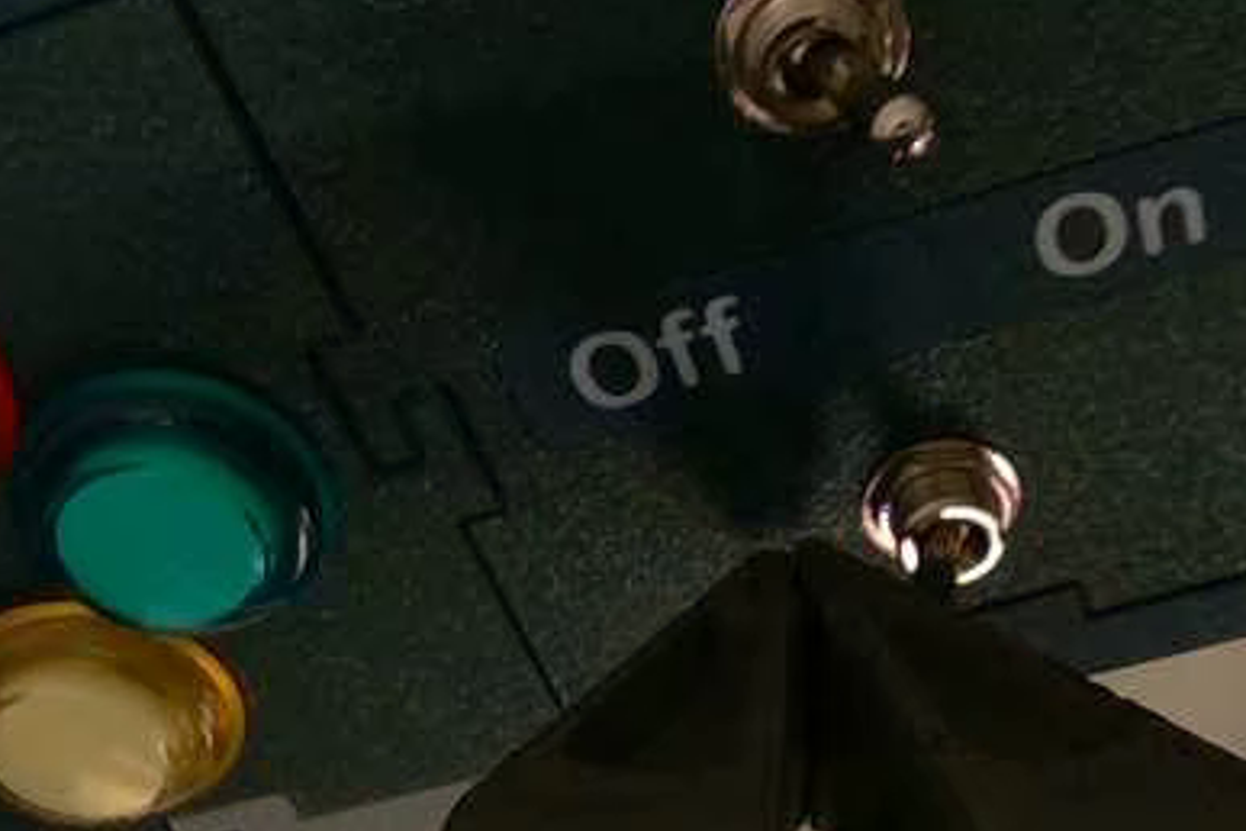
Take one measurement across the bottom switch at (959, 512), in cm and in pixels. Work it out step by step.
Real size ≈ 1.6 cm
Opposite edges: (870, 483), (1013, 531)
Apparent size = √((1013 − 870)² + (531 − 483)²) = 151 px
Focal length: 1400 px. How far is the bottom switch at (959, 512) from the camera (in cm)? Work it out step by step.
Distance from the camera = focal length × real size ÷ apparent size = 1400 × 1.6 ÷ 151 = 14.8 cm
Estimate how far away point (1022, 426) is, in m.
0.146
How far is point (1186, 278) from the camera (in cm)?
13.7
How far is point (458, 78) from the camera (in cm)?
12.3
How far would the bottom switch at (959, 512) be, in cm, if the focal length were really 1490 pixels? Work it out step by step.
Distance from the camera = focal length × real size ÷ apparent size = 1490 × 1.6 ÷ 151 = 15.8 cm
